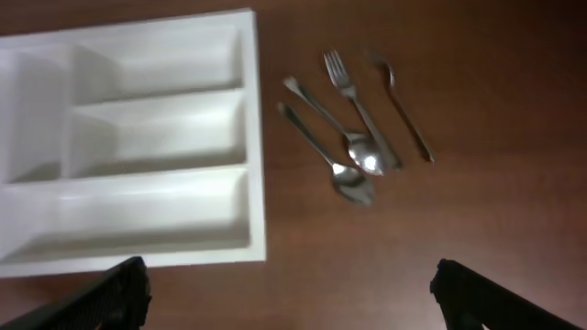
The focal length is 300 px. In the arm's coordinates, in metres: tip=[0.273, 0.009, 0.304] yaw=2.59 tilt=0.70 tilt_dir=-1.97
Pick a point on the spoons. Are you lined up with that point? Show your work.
Spoons: pixel (350, 180)
Going straight down, the gripper lands at: (320, 251)
Gap right in the image: about 0.043 m
Gap up in the image: about 0.094 m
Image right, in the arm's axes = (cos(yaw), sin(yaw)) = (cos(2.59), sin(2.59)) = (-0.852, 0.524)
Image up, in the arm's axes = (-sin(yaw), cos(yaw)) = (-0.524, -0.852)
Move = gap right * image right + gap up * image up = 0.043 * (-0.852, 0.524) + 0.094 * (-0.524, -0.852) = (-0.086, -0.058) m
Goal = tip + move = (0.273, 0.009) + (-0.086, -0.058) = (0.187, -0.049) m
Length of the move = sqrt((-0.086)^2 + (-0.058)^2) = 0.104 m
Lined up (within 0.02 m)? 0.104 >= 0.02, so no
